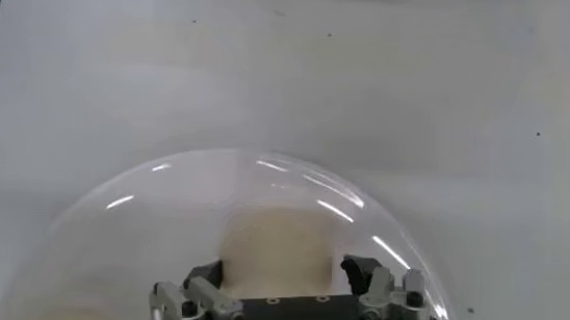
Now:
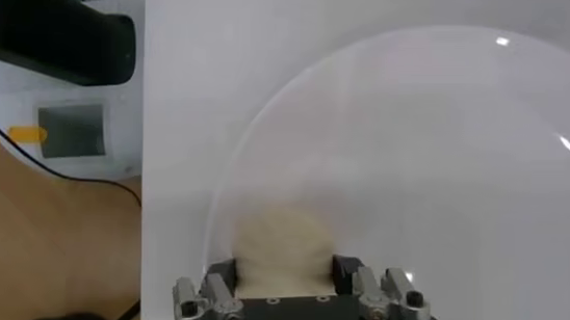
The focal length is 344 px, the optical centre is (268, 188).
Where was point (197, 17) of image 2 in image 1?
[39, 92]
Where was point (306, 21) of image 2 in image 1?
[148, 113]
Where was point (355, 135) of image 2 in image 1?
[172, 235]
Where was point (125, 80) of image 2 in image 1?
hidden
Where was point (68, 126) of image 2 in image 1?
out of view
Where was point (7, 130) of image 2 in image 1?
out of view
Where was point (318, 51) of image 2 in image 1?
[155, 144]
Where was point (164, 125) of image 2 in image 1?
out of view
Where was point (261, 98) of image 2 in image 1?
[89, 184]
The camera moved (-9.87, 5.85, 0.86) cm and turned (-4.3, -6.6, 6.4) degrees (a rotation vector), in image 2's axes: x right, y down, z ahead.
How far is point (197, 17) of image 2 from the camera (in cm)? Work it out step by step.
Same point in image 1: (39, 92)
Lens distortion: small
Corrected for the turn = (39, 92) rotated by (4.3, 6.6, -6.4) degrees = (78, 94)
Disparity in x = 78 - 197 = -119 px
Pixels from centre = 78 - 268 = -190 px
Depth = (focal length * move right - pixels from centre * move ahead) / disparity = (344 * (-9.87) - (-190) * 0.86) / (-119) = (-3395.28 - (-163.4)) / (-119) = -3231.88 / (-119) = 27.2 cm
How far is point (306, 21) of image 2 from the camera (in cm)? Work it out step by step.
Same point in image 1: (148, 113)
Lens distortion: small
Corrected for the turn = (148, 113) rotated by (4.3, 6.6, -6.4) degrees = (180, 100)
Disparity in x = 180 - 306 = -126 px
Pixels from centre = 180 - 268 = -88 px
Depth = (focal length * move right - pixels from centre * move ahead) / disparity = (344 * (-9.87) - (-88) * 0.86) / (-126) = (-3395.28 - (-75.68)) / (-126) = -3319.6 / (-126) = 26.3 cm
